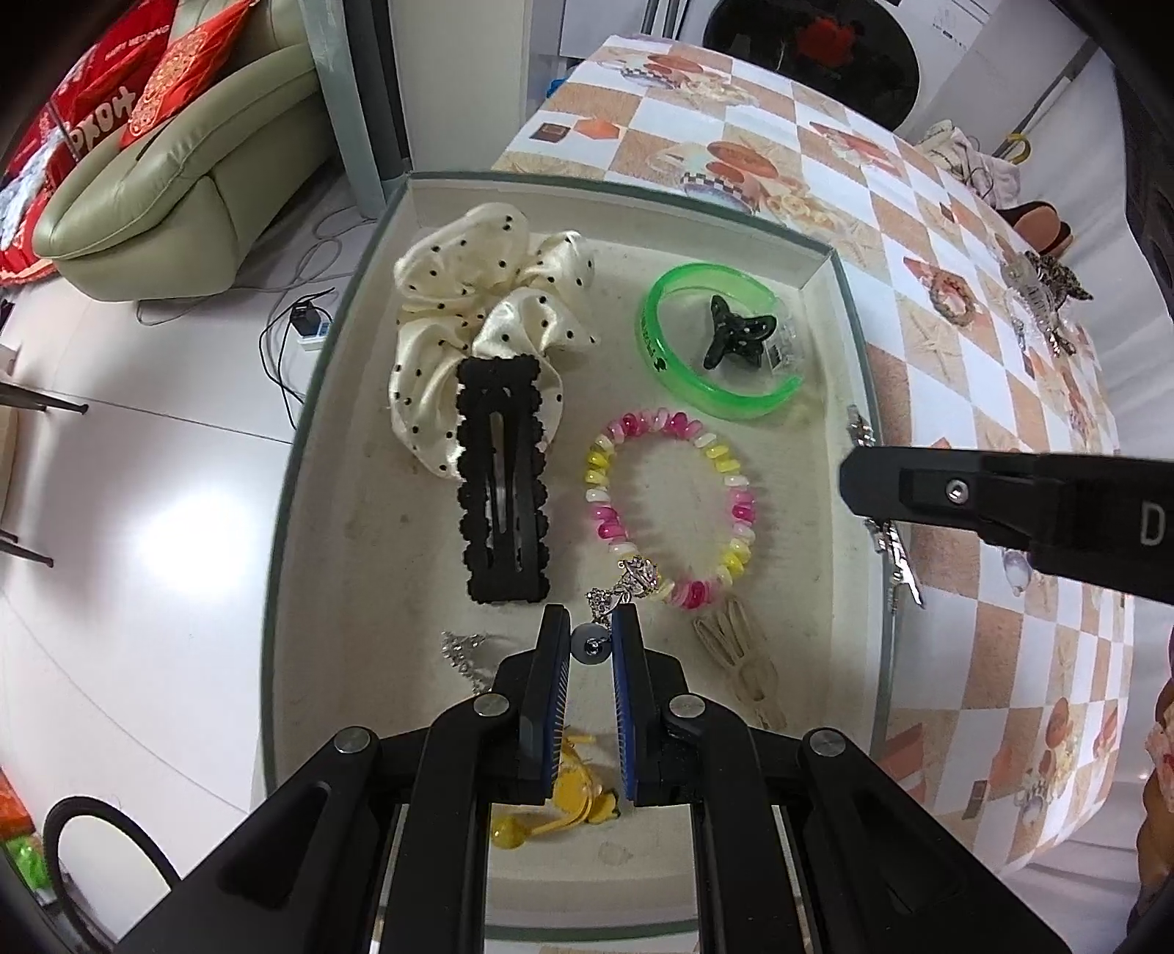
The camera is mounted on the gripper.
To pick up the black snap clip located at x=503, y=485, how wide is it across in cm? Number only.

2.6

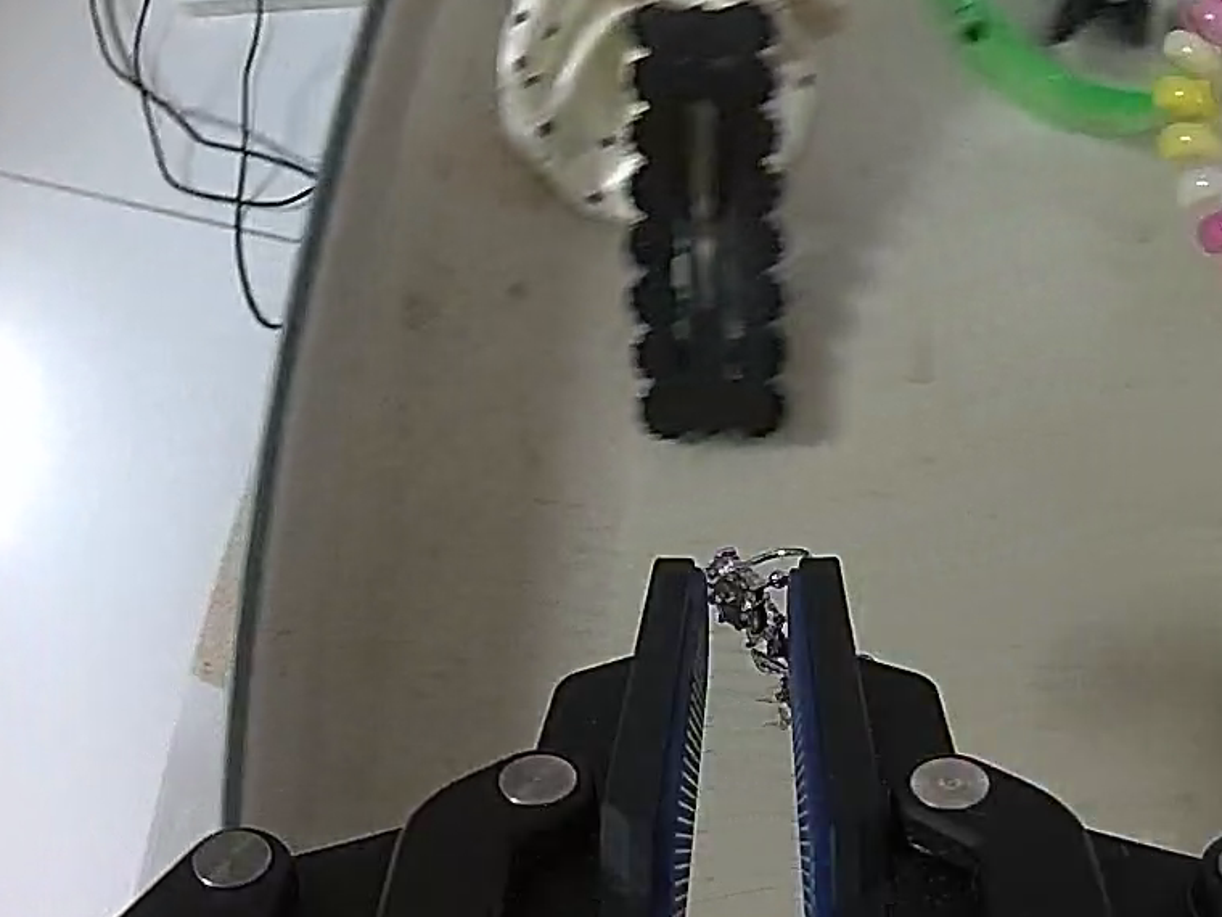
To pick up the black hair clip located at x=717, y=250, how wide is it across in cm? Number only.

2.8

